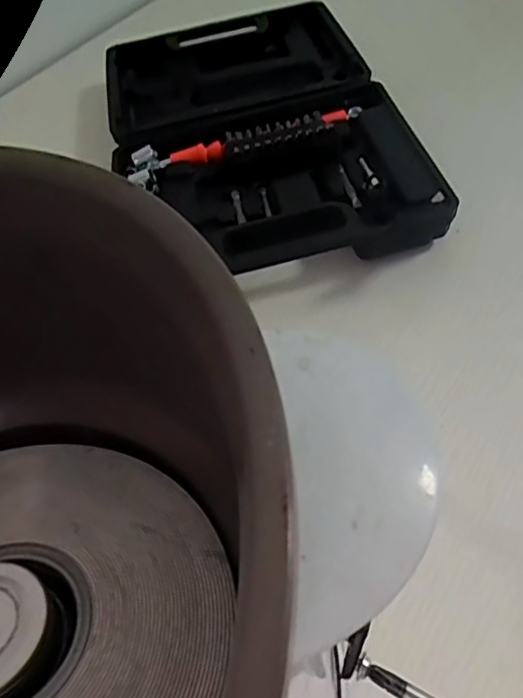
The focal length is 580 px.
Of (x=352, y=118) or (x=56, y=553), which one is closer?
(x=56, y=553)

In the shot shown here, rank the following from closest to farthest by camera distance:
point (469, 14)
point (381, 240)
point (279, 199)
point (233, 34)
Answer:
1. point (381, 240)
2. point (279, 199)
3. point (233, 34)
4. point (469, 14)

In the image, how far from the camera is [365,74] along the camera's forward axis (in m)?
0.46

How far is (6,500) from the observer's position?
18.4 cm

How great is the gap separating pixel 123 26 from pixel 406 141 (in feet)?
1.65

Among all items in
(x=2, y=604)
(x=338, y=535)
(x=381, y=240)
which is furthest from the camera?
(x=381, y=240)

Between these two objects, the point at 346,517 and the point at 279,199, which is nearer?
the point at 346,517

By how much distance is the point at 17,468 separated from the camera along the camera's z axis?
7.61 inches

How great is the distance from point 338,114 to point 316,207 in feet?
0.40

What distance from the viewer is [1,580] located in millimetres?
157

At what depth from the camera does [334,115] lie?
446 mm

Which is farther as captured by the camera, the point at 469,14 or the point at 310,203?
the point at 469,14

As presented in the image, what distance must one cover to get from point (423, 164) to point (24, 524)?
0.32 m

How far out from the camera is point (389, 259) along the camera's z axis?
358mm

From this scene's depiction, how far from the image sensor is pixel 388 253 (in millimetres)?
354

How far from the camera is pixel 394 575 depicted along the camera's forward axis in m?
0.09

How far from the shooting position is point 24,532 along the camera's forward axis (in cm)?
17.6

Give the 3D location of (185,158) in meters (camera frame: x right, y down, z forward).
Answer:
(-0.059, -0.148, 0.445)

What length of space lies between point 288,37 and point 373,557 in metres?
0.56

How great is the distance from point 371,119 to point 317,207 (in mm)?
107

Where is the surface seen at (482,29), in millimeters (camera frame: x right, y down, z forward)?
(232, -335, 598)

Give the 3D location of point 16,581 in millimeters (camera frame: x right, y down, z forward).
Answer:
(-66, 63, 157)
